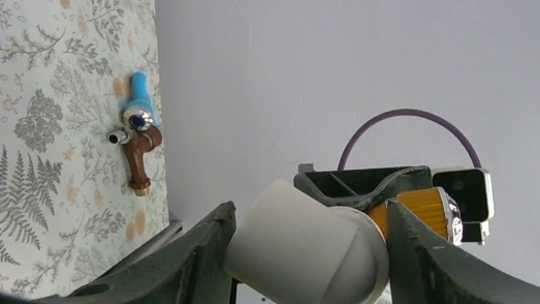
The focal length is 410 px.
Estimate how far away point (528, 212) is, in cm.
84.6
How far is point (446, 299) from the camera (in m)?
0.079
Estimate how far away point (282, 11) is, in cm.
78.4
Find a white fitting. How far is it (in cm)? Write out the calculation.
Pixel: (313, 256)
Edges: (248, 213), (379, 296)
Size in the image = sqrt((379 - 248)**2 + (296 - 213)**2) = 155 px
Real size ~ 5.1 cm
Distance from the camera = focal length * real size / size in the image = 410 * 5.1 / 155 = 13.5 cm
